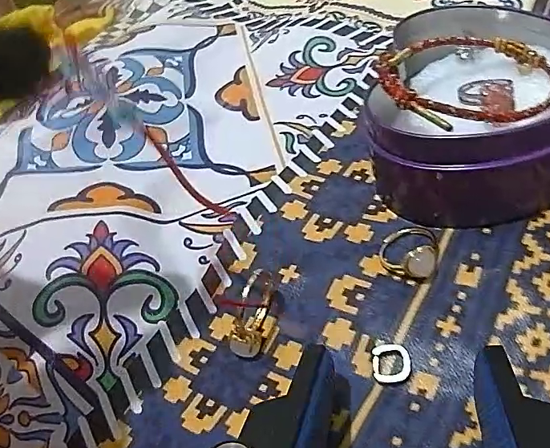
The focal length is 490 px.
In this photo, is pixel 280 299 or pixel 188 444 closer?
pixel 188 444

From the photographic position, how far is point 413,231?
153 mm

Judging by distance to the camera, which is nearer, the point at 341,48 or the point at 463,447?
the point at 463,447

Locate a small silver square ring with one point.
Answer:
[390,363]

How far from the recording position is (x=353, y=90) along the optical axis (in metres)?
0.219

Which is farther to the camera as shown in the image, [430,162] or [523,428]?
[430,162]

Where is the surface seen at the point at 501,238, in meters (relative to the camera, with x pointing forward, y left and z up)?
(0.138, -0.068, -0.004)

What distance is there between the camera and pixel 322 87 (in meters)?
0.227

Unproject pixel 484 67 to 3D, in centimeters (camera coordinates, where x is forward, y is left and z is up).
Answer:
(16.9, -7.7, 6.1)

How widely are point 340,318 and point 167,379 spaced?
0.180 feet

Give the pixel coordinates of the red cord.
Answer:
(179, 174)

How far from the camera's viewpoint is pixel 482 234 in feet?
0.467

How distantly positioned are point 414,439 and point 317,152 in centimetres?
11.9

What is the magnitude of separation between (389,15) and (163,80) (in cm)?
12.3

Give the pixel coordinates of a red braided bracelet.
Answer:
(469,70)

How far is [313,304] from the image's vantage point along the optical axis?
0.474ft

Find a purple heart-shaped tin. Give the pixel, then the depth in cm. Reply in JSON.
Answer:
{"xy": [493, 166], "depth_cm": 12.9}

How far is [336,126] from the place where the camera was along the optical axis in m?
0.202

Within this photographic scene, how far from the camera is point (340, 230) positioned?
162mm

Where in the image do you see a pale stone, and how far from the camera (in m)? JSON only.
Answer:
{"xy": [413, 254], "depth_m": 0.146}

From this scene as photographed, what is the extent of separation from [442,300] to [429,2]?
18.7 centimetres

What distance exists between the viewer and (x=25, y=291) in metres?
0.151
